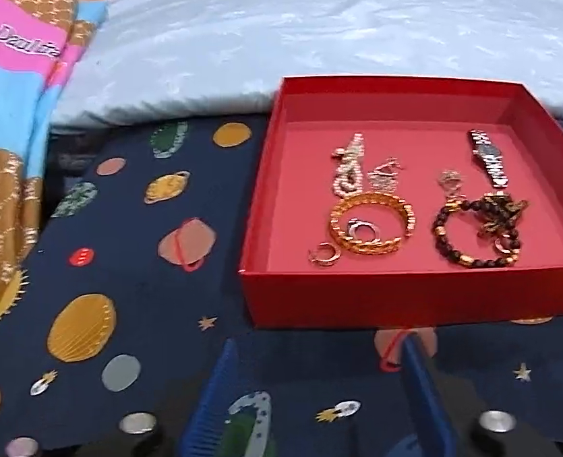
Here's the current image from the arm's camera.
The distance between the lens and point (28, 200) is 36.3cm.
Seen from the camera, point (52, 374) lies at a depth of 21.8cm.
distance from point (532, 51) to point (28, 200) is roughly 64.8cm
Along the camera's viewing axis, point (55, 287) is 27.3cm out.
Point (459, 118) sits 37.4cm from the camera.
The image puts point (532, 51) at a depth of 46.2cm.
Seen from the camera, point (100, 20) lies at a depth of 65.9cm.
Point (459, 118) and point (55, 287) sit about 38.9cm from each other.
